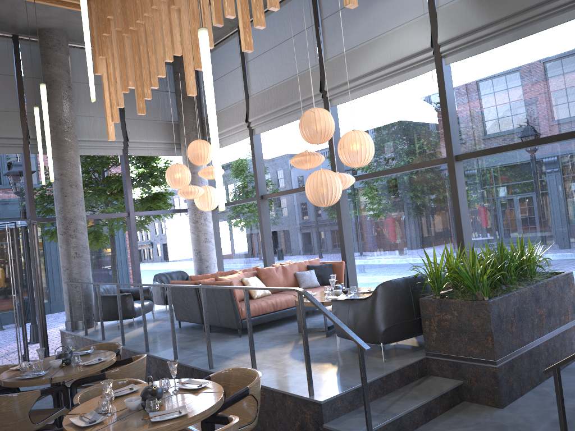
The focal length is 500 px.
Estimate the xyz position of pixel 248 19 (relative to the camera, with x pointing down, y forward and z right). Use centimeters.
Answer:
(-197, 500, -39)

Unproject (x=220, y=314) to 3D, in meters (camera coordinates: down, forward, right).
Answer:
(1.34, 6.72, -0.91)

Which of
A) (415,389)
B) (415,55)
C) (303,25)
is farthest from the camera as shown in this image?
(303,25)

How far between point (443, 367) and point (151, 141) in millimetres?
7793

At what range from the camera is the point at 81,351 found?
5900 mm

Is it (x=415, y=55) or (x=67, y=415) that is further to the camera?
(x=415, y=55)

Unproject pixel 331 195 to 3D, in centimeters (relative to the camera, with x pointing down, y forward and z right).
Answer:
(-25, 612, 54)

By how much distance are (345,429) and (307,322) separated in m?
3.30

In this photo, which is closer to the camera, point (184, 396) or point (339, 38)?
point (184, 396)

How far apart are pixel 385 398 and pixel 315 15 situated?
242 inches

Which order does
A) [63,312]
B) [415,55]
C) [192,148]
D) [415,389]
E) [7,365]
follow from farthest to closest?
[63,312]
[192,148]
[415,55]
[7,365]
[415,389]

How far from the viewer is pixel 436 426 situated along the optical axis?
397cm

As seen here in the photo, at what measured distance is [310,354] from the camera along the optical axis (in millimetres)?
5204

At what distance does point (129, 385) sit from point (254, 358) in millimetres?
1102

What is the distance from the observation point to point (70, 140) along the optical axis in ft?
29.1

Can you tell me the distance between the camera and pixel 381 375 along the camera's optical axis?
4.26 meters

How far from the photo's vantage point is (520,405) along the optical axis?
419 cm

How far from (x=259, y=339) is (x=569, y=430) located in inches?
140

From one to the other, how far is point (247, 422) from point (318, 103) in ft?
18.2

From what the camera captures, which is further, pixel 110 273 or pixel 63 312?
pixel 110 273

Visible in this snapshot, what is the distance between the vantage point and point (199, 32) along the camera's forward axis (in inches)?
109

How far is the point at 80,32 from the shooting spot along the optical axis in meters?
9.15

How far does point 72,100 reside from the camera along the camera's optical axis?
9031mm
